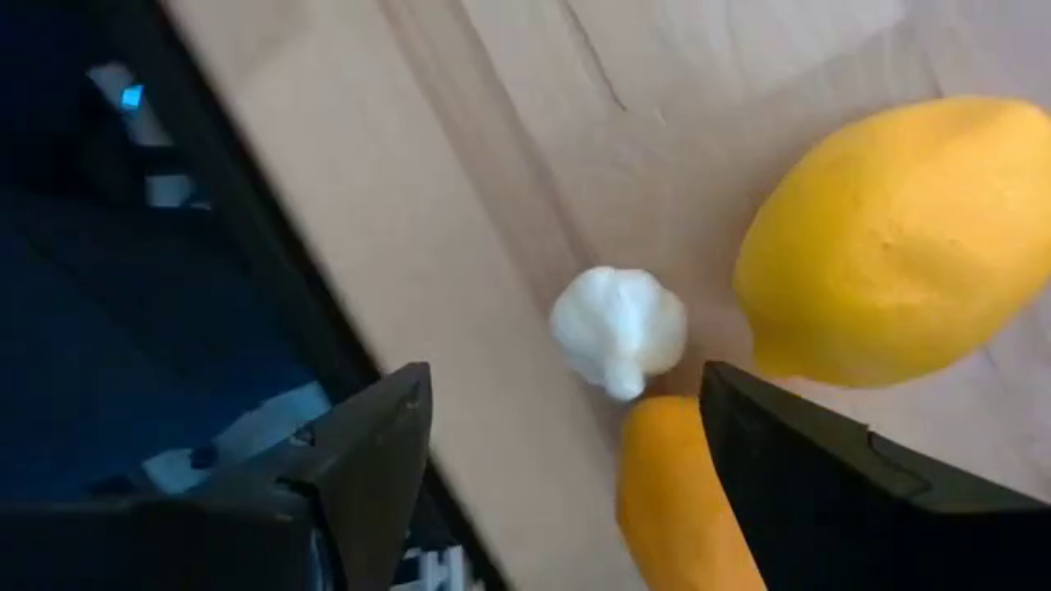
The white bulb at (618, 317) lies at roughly 13 centimetres from the camera.
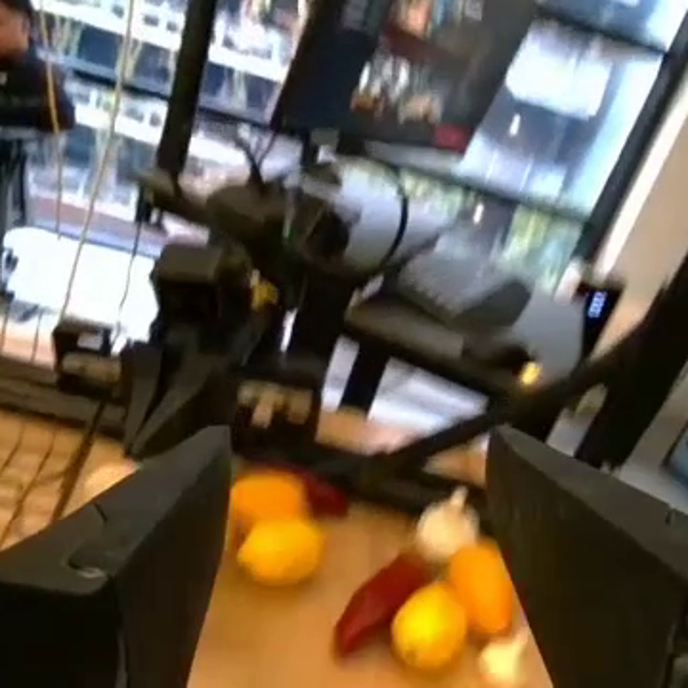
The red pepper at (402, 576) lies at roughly 48 centimetres from the camera.
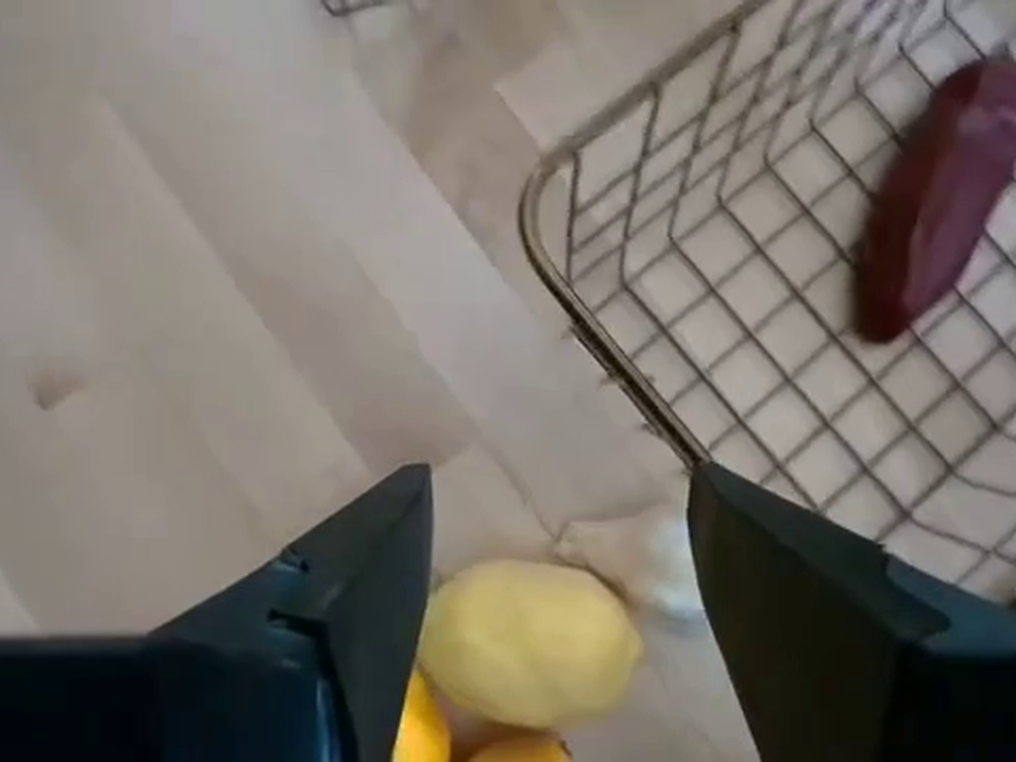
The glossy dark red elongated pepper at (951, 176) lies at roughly 26 centimetres from the camera.
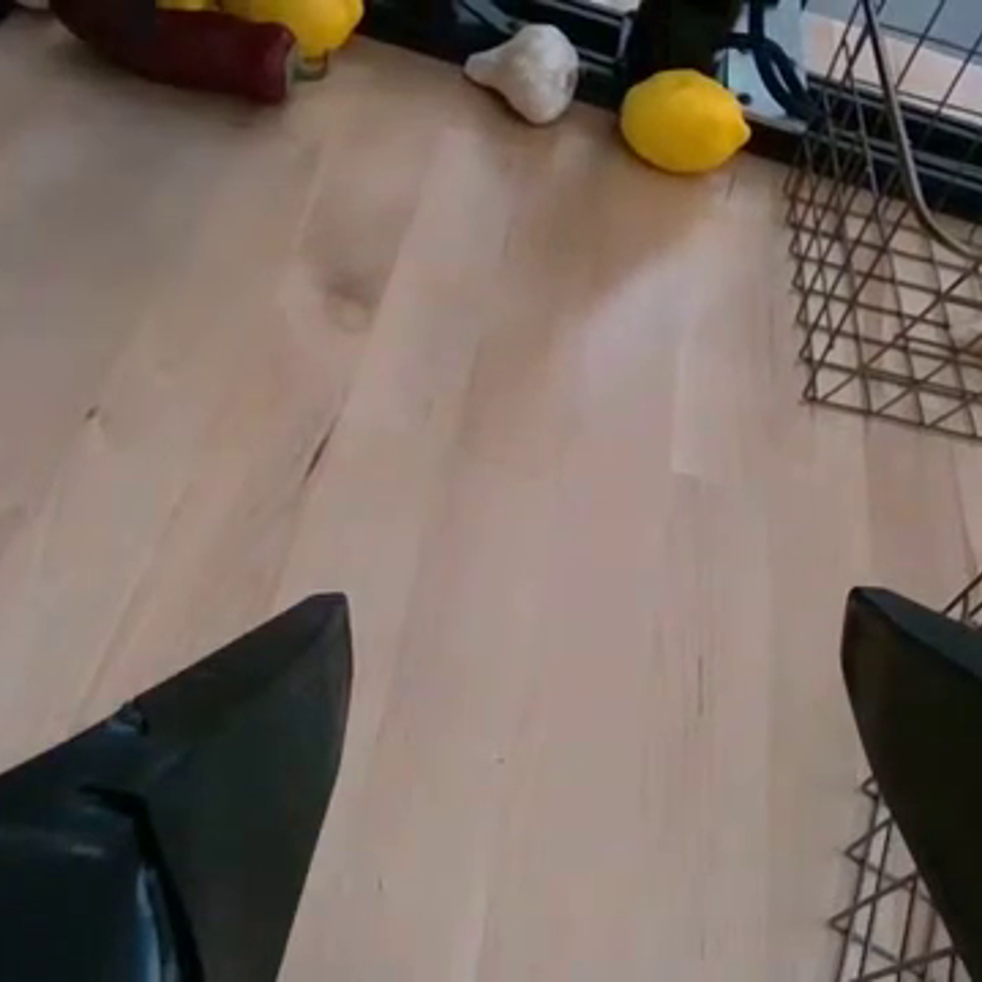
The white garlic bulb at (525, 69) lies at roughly 48 centimetres from the camera.
